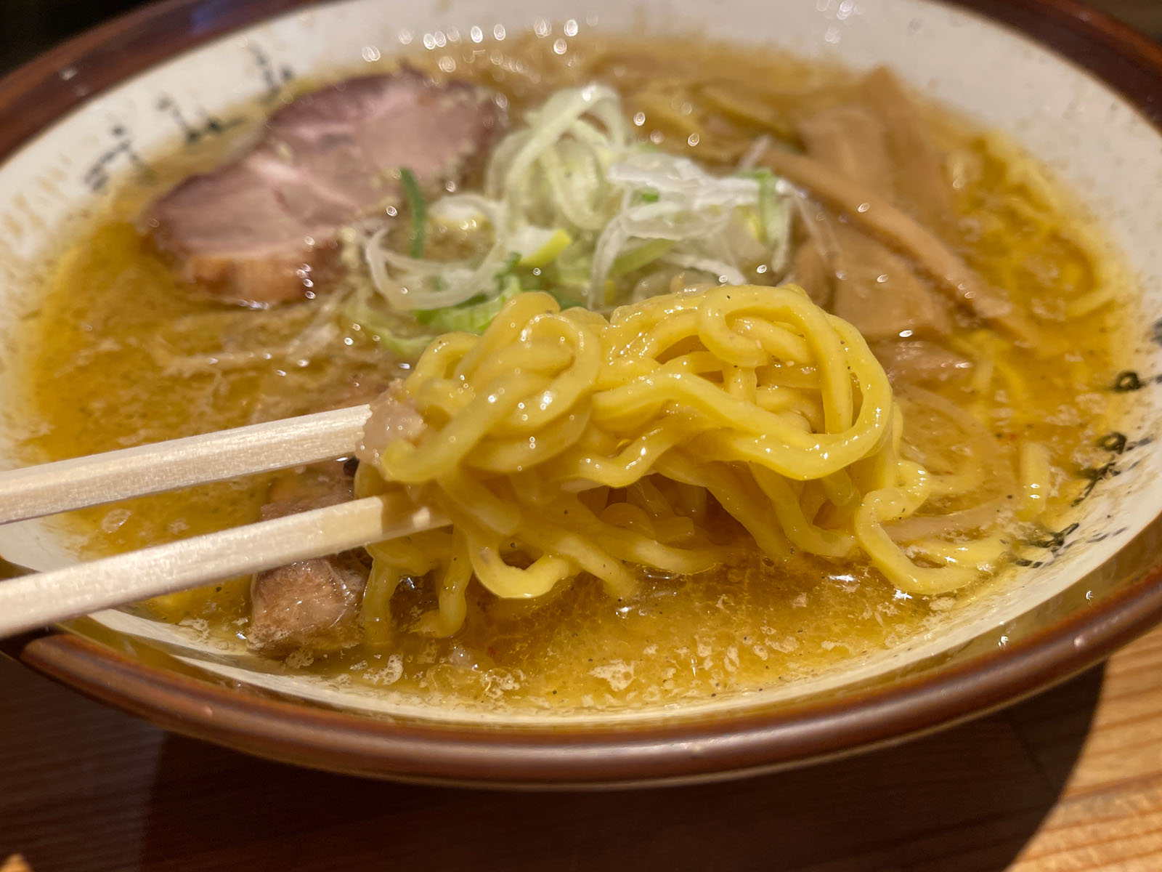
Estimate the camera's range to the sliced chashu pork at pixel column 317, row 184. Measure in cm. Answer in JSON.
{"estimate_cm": 20}

